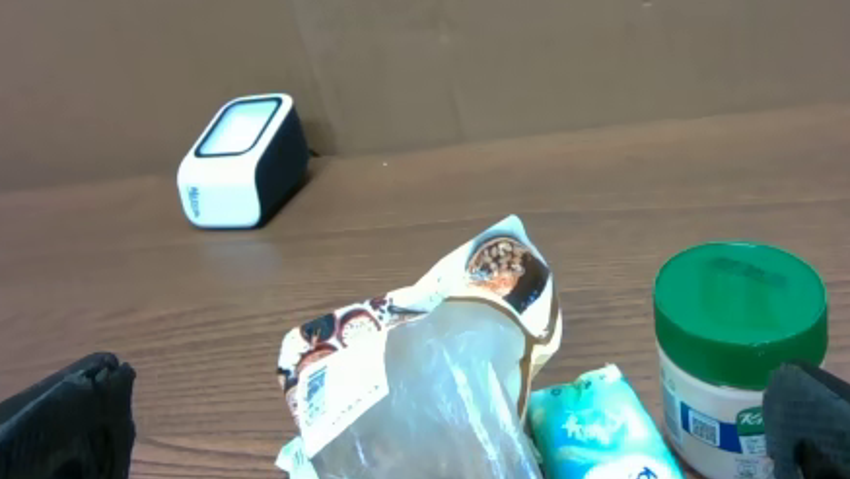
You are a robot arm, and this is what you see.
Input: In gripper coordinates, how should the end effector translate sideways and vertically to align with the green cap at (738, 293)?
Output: right: 11 centimeters, down: 8 centimeters
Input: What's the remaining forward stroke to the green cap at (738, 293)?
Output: about 14 centimeters
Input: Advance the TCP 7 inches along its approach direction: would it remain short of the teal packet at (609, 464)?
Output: no
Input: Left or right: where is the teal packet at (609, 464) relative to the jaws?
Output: right
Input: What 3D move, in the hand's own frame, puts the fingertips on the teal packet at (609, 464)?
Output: right: 6 centimeters, down: 15 centimeters, forward: 11 centimeters
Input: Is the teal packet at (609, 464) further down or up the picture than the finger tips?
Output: down
